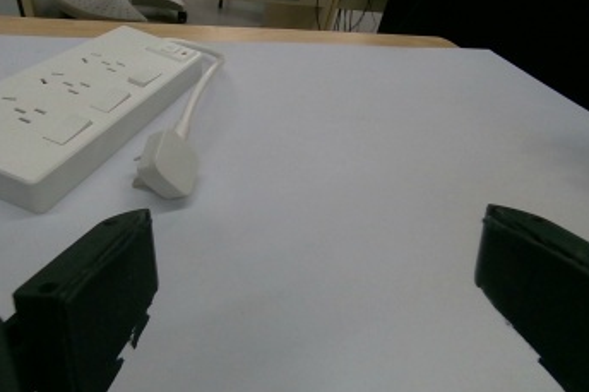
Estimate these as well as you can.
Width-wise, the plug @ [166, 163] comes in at 3.7 cm.
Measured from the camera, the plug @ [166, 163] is 22.7 cm away.
